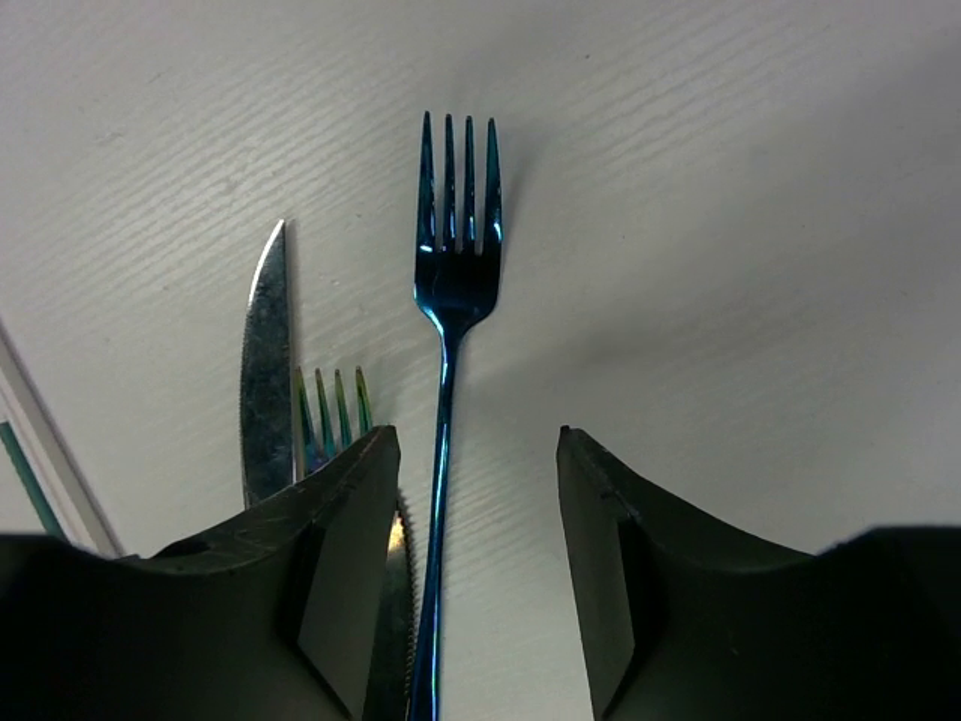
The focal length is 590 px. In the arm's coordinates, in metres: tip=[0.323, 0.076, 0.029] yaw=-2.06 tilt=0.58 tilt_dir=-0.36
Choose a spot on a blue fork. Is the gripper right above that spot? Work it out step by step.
Blue fork: pixel (455, 271)
Spot straight below the gripper: (484, 402)
Error right in the picture ≈ -0.007 m
Error up in the picture ≈ 0.041 m
Picture right, in the arm's axes = (cos(yaw), sin(yaw)) = (cos(-2.06), sin(-2.06)) = (-0.470, -0.883)
Picture up, in the arm's axes = (-sin(yaw), cos(yaw)) = (0.883, -0.470)
Move = error right × picture right + error up × picture up = -0.007 × (-0.470, -0.883) + 0.041 × (0.883, -0.470) = (0.039, -0.013) m
New position = tip + move = (0.323, 0.076) + (0.039, -0.013) = (0.362, 0.063) m
Distance to move = √(0.039² + (-0.013)²) = 0.041 m
Lined up (within 0.02 m)? 0.041 ≥ 0.02, so no
